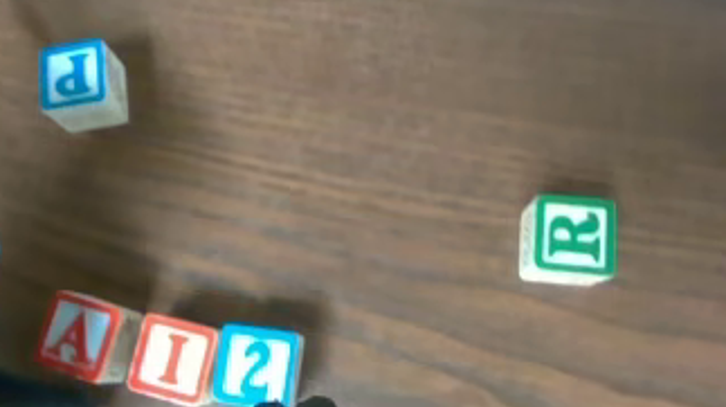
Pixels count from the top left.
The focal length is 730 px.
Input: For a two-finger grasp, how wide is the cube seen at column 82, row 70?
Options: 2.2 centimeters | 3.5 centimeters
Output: 3.5 centimeters
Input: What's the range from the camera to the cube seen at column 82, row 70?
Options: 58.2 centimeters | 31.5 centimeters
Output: 31.5 centimeters
